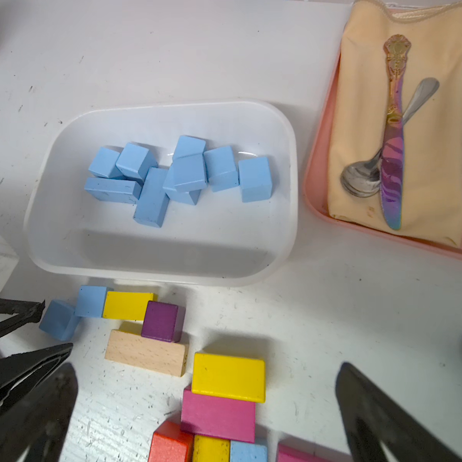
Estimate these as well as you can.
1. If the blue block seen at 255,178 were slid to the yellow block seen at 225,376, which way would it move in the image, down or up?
Down.
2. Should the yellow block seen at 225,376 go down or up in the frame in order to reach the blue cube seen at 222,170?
Up.
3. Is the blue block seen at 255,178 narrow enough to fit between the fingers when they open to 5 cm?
Yes.
